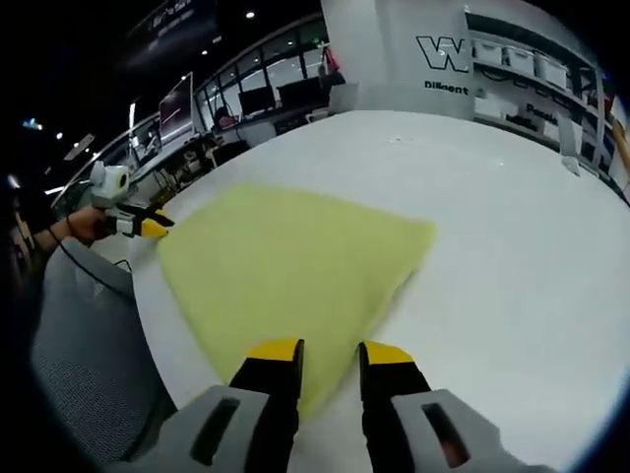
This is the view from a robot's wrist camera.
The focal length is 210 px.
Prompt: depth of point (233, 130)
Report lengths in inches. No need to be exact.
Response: Around 85 in

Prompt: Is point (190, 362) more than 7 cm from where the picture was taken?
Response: Yes

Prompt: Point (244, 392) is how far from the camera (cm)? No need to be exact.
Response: Around 6 cm

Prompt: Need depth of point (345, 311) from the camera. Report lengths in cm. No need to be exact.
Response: Around 15 cm

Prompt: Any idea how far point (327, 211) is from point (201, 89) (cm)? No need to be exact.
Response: Around 678 cm

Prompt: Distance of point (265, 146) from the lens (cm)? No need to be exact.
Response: Around 62 cm

